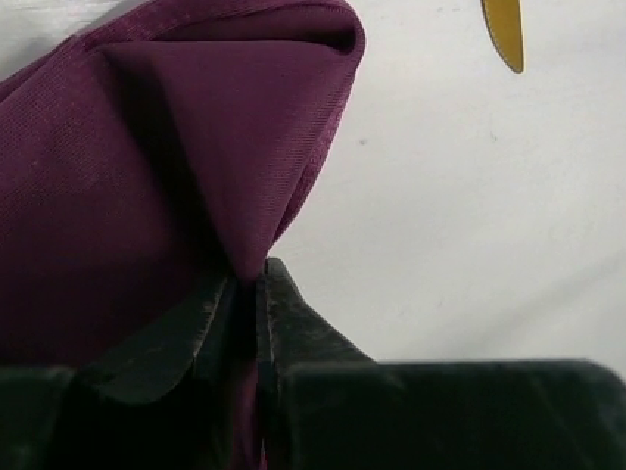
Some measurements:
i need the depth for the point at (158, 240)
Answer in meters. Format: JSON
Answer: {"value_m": 0.13}
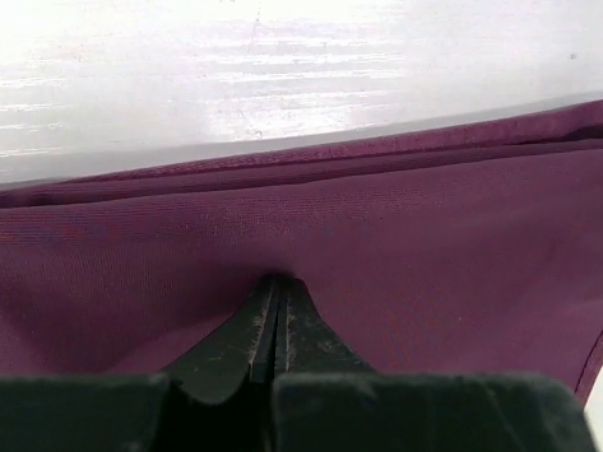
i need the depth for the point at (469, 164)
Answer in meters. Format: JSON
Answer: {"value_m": 0.15}
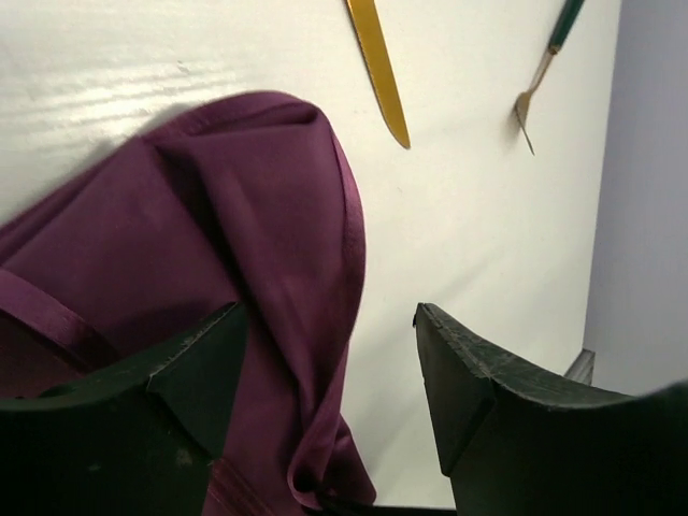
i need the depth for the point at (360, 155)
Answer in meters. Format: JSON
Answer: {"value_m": 0.22}
